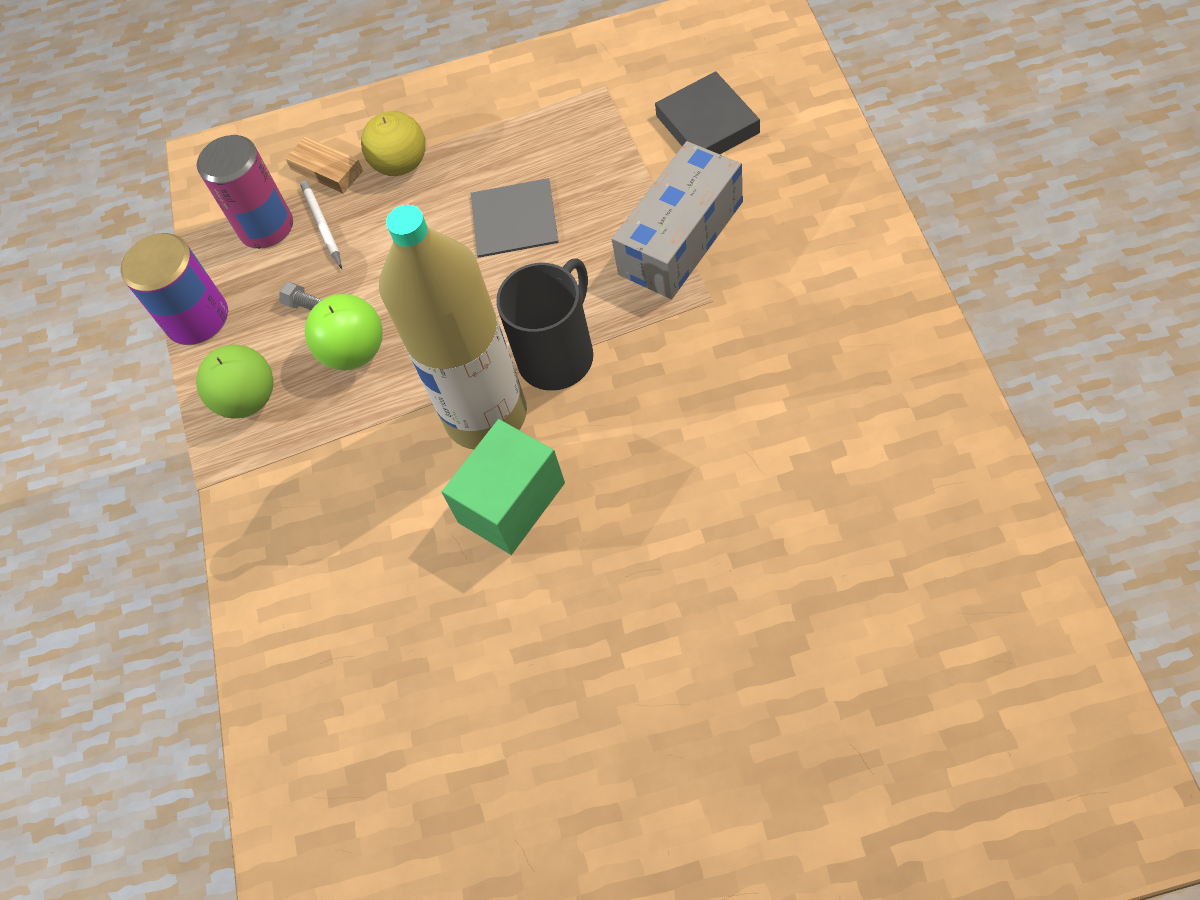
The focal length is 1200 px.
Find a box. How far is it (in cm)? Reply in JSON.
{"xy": [678, 219], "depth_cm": 123.5}
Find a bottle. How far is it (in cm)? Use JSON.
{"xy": [449, 328], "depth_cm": 102.2}
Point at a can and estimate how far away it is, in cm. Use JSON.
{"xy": [174, 288], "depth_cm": 123.2}
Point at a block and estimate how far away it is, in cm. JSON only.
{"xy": [324, 164], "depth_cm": 139.2}
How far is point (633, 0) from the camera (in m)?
2.663
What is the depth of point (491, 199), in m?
1.357
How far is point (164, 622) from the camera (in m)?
2.082
